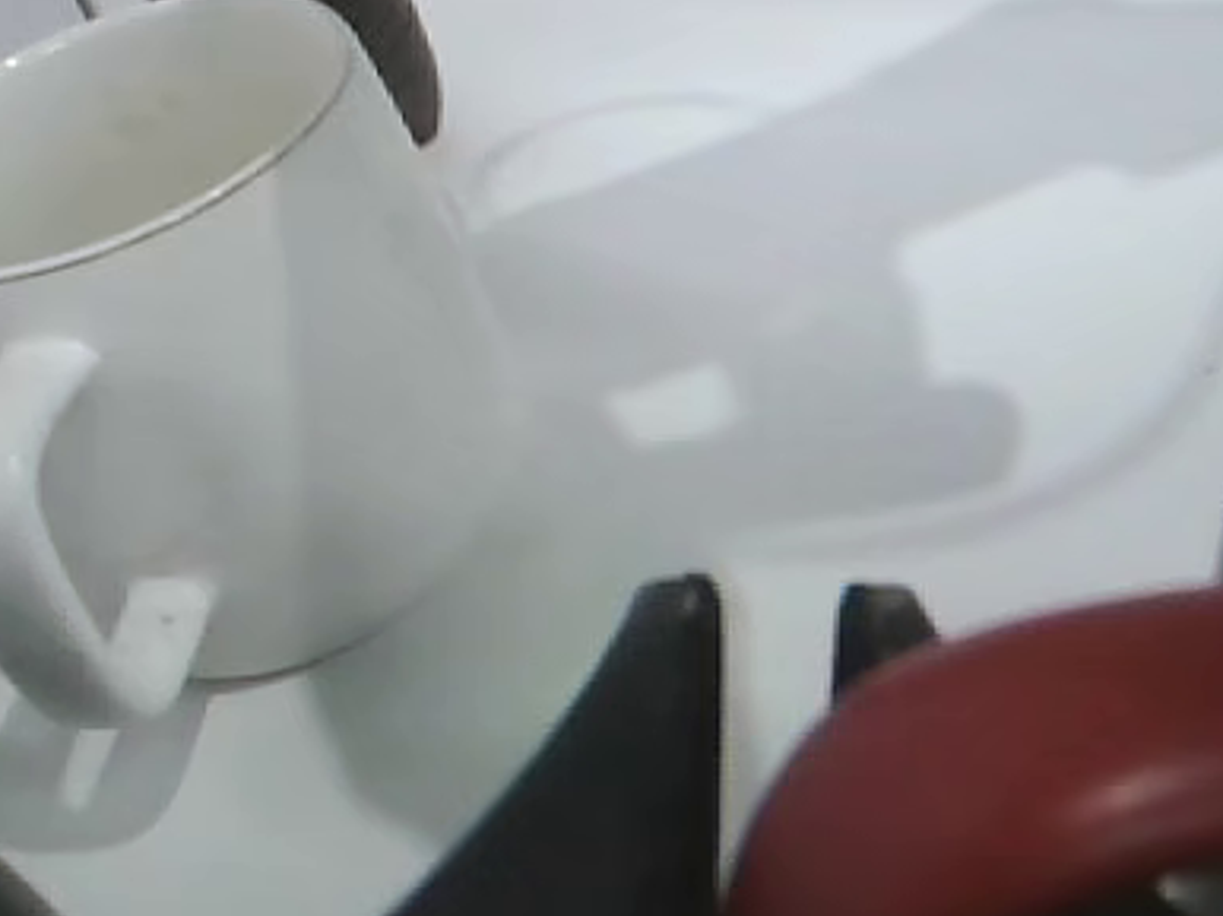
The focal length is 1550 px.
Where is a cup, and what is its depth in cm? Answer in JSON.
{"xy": [163, 251], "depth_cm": 22.5}
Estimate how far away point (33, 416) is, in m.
0.21
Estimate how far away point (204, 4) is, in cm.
28.5
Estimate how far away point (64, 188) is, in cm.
28.1
